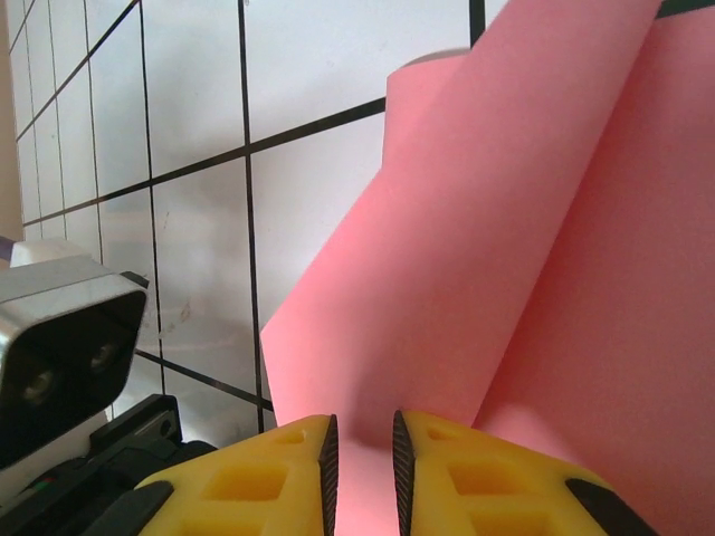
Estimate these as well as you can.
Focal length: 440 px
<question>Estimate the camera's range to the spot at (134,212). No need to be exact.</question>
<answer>I'd say 10in.</answer>
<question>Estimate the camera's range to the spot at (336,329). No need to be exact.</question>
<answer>I'd say 4in.</answer>
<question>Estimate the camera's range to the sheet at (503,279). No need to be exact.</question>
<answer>I'd say 3in.</answer>
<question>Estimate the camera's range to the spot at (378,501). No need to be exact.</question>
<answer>I'd say 4in.</answer>
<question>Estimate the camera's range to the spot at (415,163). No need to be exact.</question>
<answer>I'd say 4in.</answer>
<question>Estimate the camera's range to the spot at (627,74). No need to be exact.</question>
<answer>I'd say 3in.</answer>
